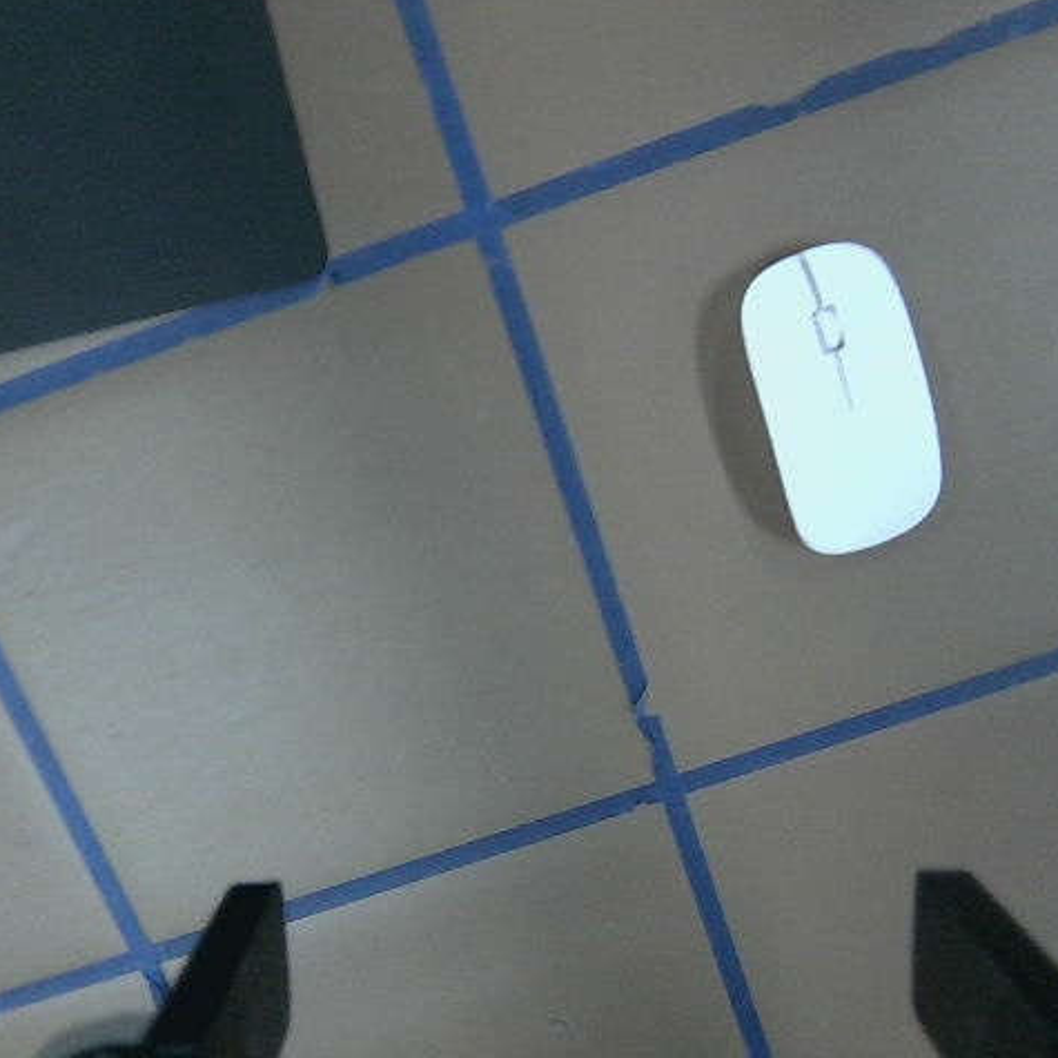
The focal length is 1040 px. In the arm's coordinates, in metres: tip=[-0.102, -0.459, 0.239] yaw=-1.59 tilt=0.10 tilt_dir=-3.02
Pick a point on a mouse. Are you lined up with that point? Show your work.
Mouse: pixel (831, 344)
Spot straight below the gripper: (539, 540)
Gap right in the picture ≈ 0.103 m
Gap up in the picture ≈ 0.073 m
Picture right, in the arm's axes = (cos(yaw), sin(yaw)) = (cos(-1.59), sin(-1.59)) = (-0.019, -1.000)
Picture up, in the arm's axes = (-sin(yaw), cos(yaw)) = (1.000, -0.019)
Move = gap right · picture right + gap up · picture up = 0.103 · (-0.019, -1.000) + 0.073 · (1.000, -0.019) = (0.071, -0.104) m
New position = tip + move = (-0.102, -0.459) + (0.071, -0.104) = (-0.031, -0.563) m
Distance to move = √(0.071² + (-0.104)²) = 0.126 m
Lined up (within 0.02 m)? 0.126 ≥ 0.02, so no
